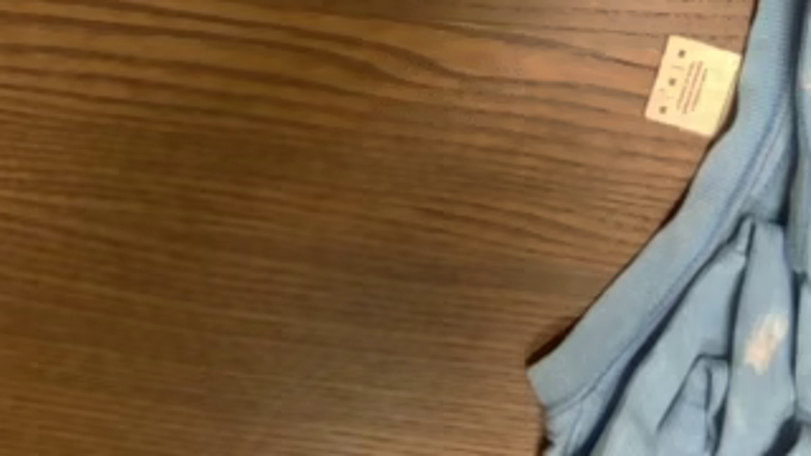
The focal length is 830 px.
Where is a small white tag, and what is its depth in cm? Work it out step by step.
Position in the image: (695, 82)
Edge pixels: (681, 129), (706, 46)
Apparent span = sqrt((706 - 681)**2 + (129 - 46)**2) = 87 px
Real span ~ 2.6 cm
Depth = focal length * real span / apparent span = 830 * 2.6 / 87 = 24.8 cm
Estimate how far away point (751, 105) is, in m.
0.253
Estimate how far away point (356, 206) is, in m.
0.260
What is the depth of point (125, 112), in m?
0.250
